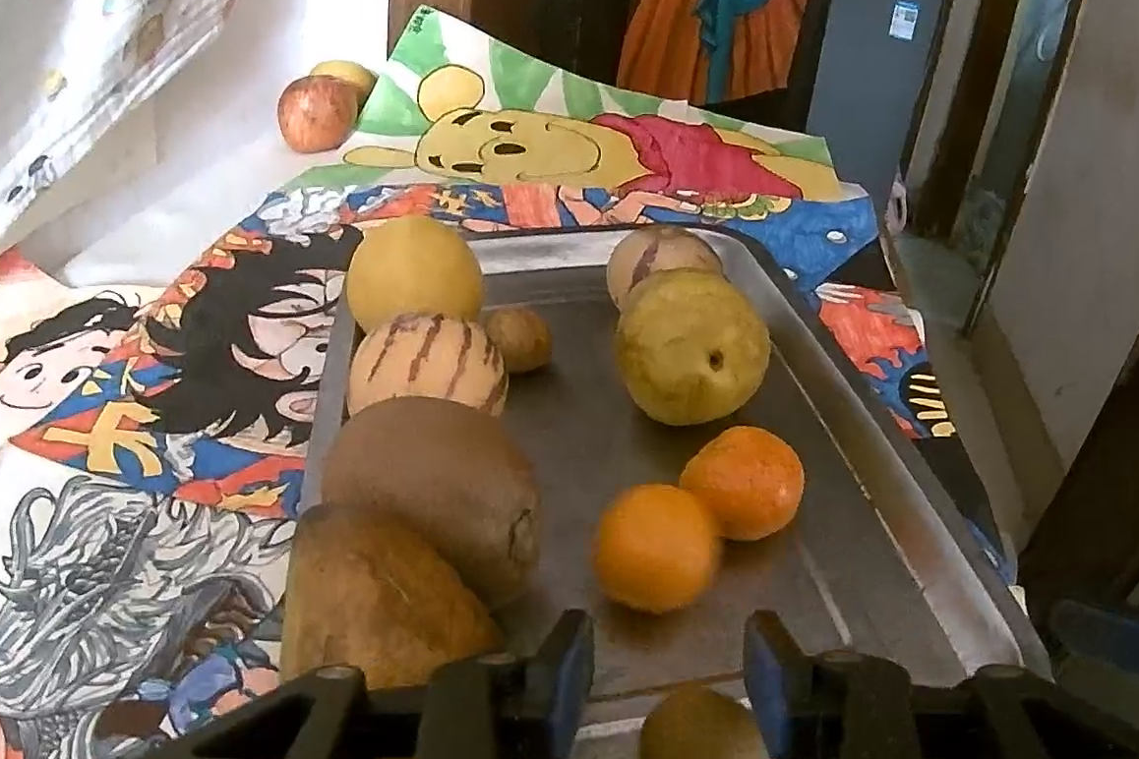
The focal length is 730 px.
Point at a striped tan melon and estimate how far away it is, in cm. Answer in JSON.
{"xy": [429, 356], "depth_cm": 21.4}
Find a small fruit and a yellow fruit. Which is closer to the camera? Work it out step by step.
Small fruit: at (659, 551), depth ≈ 18.4 cm
Yellow fruit: at (413, 262), depth ≈ 26.2 cm
Depths: 18.4 < 26.2
Closer: small fruit
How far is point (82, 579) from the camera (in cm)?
17.1
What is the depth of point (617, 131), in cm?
54.1
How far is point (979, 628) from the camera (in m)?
0.203
